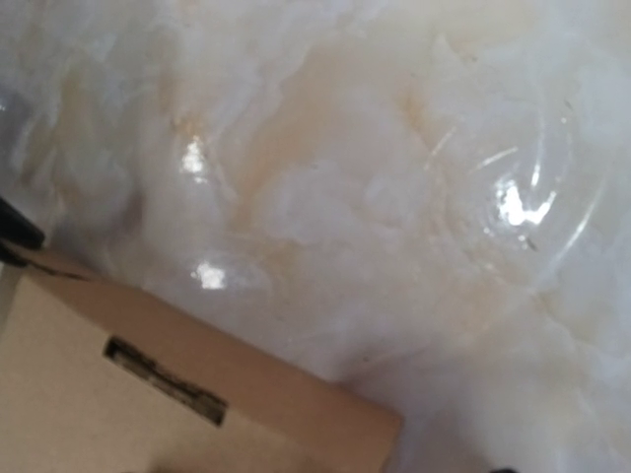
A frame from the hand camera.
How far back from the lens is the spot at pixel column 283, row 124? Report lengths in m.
Around 0.153 m.
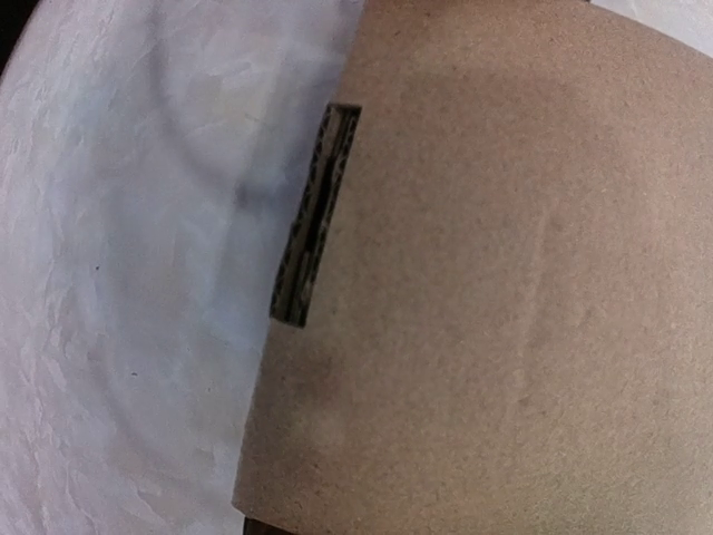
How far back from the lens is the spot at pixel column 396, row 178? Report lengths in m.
Around 0.062 m.
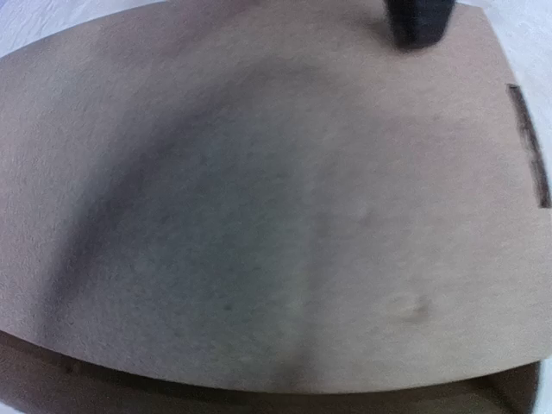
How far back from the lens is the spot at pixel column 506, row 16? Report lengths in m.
Around 0.110 m.
